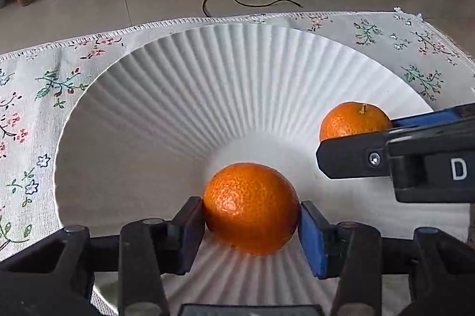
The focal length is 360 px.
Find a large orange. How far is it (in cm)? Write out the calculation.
Position in the image: (252, 204)
Edges: (204, 192), (297, 222)
Size in the image = sqrt((297 - 204)**2 + (222 - 192)**2) = 98 px
Physical size ~ 4.0 cm
Depth = focal length * physical size / size in the image = 360 * 4.0 / 98 = 14.7 cm
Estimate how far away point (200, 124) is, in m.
0.212
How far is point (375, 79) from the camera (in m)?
0.227
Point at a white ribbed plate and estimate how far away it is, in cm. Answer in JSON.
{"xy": [195, 102], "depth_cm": 21.7}
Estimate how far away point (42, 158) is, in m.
0.187
